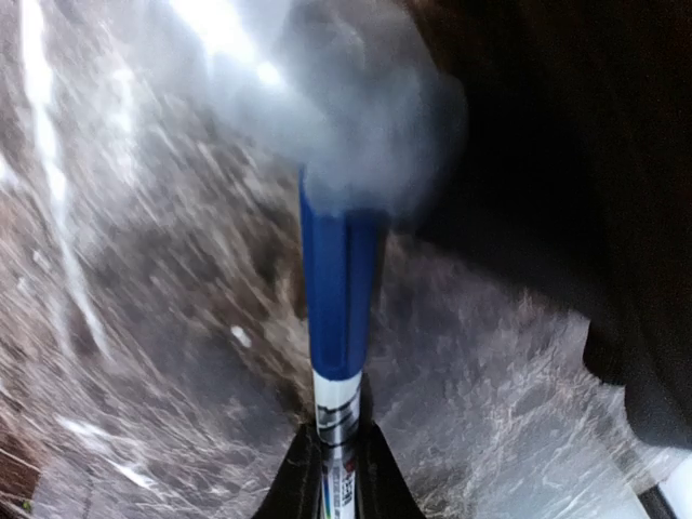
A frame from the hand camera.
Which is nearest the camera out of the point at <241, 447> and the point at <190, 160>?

the point at <190, 160>

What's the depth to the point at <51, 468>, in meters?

0.094 meters

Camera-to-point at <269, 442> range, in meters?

0.093 meters

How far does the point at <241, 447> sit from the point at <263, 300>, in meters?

0.052 meters

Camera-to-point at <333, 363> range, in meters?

0.073 meters

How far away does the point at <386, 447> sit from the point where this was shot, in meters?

0.075 meters

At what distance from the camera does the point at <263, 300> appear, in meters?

0.069 meters

